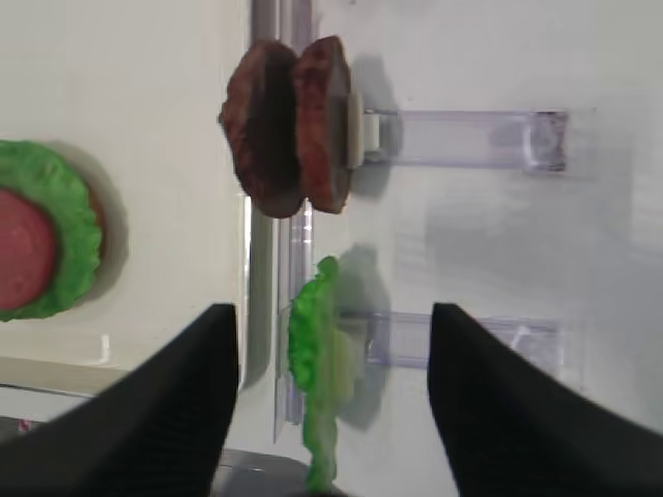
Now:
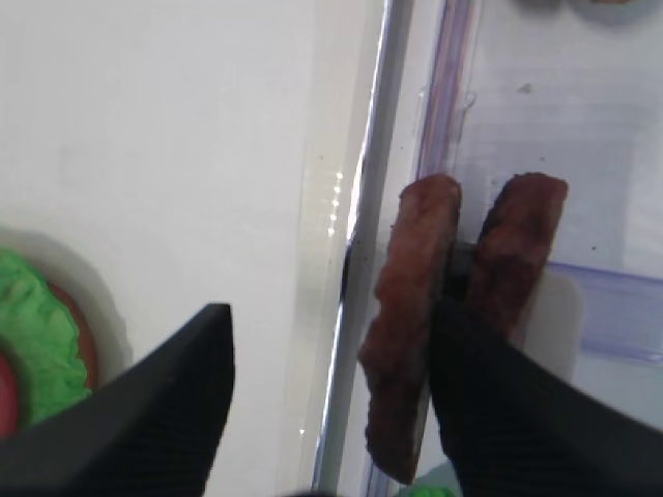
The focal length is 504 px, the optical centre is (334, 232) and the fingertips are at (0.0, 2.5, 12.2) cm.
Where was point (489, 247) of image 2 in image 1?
[300, 68]
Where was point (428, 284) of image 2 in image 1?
[250, 79]
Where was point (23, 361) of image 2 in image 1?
[55, 216]
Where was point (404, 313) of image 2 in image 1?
[237, 92]
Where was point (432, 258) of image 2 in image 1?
[252, 68]
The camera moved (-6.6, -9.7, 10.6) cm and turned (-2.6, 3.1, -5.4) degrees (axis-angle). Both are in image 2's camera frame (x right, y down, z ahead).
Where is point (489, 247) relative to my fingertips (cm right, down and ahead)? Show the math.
In image 1: (300, 68)
Lens distortion: small
Corrected for the turn = (300, 68) rotated by (2.6, -3.1, 5.4) degrees = (289, 38)
Parallax in y = 38 - 247 = -209 px
Pixels from centre = 38 - 232 = -194 px
Depth = (focal length * move down - pixels from centre * move ahead) / parallax = (504 * (-9.7) - (-194) * 10.6) / (-209) = (-4888.8 - (-2056.4)) / (-209) = -2832.4 / (-209) = 13.6 cm
Right of the camera = (x - centre x) * depth / focal length = (489 - 334) * 13.6 / 504 = 4.2 cm
Down from the camera = (y - centre y) * depth / focal length = (247 - 232) * 13.6 / 504 = 0.4 cm
From the fingertips = (right, down, depth) - fingertips = (4.2, 0.4, 13.6) - (0.0, 2.5, 12.2) = (4.2, -2.1, 1.4) cm
Between the fingers? no
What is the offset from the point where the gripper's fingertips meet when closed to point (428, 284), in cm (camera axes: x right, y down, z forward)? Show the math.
In image 1: (250, 79)
Lens distortion: small
Corrected for the turn = (250, 79) rotated by (2.6, -3.1, 5.4) degrees = (237, 43)
Parallax in y = 43 - 284 = -241 px
Pixels from centre = 43 - 232 = -189 px
Depth = (focal length * move down - pixels from centre * move ahead) / parallax = (504 * (-9.7) - (-189) * 10.6) / (-241) = (-4888.8 - (-2003.4)) / (-241) = -2885.4 / (-241) = 12.0 cm
Right of the camera = (x - centre x) * depth / focal length = (428 - 334) * 12.0 / 504 = 2.2 cm
Down from the camera = (y - centre y) * depth / focal length = (284 - 232) * 12.0 / 504 = 1.2 cm
From the fingertips = (right, down, depth) - fingertips = (2.2, 1.2, 12.0) - (0.0, 2.5, 12.2) = (2.2, -1.3, -0.2) cm
Between the fingers? maybe
